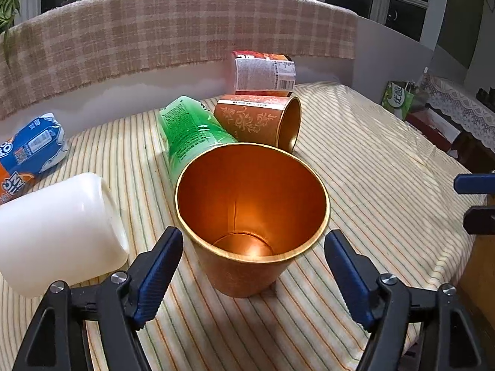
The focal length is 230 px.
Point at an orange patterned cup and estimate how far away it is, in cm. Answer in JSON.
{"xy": [264, 119], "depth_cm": 21.8}
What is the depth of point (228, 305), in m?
0.135
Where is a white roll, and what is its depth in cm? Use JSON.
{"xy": [61, 231], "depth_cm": 9.5}
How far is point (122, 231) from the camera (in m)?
0.156
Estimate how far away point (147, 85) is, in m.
0.316
